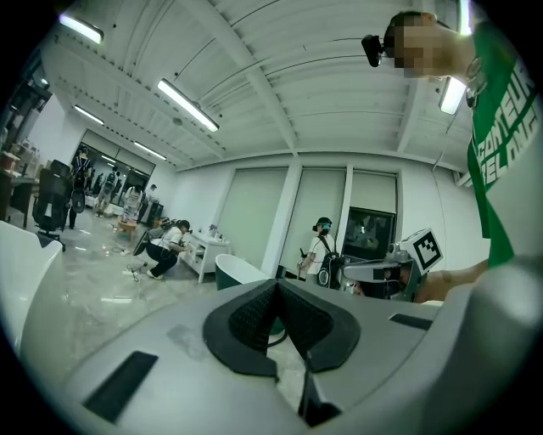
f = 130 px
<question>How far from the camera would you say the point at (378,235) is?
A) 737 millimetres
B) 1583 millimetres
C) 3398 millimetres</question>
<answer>B</answer>
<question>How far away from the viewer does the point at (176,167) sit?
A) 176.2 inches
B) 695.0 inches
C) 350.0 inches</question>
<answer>A</answer>
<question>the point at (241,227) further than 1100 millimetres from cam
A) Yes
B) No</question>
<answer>A</answer>
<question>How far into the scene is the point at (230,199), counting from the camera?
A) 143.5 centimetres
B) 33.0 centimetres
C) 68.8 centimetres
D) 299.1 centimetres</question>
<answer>D</answer>
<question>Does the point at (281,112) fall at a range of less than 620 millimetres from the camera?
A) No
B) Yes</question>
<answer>A</answer>
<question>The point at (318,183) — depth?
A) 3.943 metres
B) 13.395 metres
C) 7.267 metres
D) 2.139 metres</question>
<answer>D</answer>
